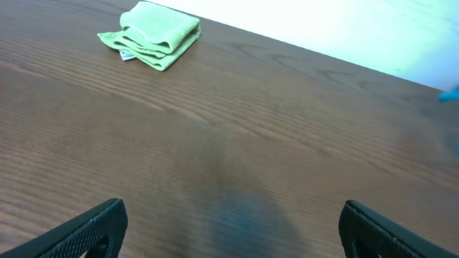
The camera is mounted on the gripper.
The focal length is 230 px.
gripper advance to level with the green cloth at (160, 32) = 0.35 metres
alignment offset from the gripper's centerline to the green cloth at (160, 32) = left: 0.12 metres, then up: 0.05 metres
